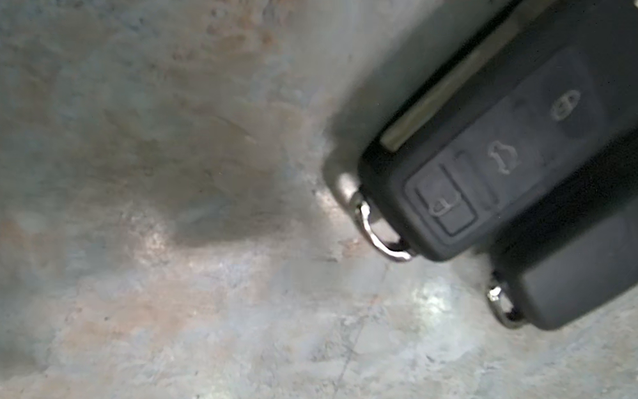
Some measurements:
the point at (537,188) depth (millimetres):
101
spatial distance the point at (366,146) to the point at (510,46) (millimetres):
32
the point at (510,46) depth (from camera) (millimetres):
87
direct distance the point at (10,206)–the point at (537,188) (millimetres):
111
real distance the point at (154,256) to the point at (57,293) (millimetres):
24
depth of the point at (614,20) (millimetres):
90
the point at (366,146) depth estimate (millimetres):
102
